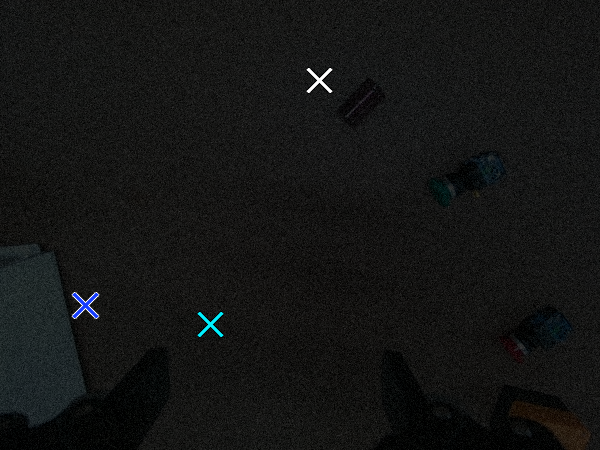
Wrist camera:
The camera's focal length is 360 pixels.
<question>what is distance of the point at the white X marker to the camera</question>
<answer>43.5 cm</answer>
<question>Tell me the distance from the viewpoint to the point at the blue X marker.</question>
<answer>54.5 cm</answer>
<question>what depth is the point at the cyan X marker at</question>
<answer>52.7 cm</answer>
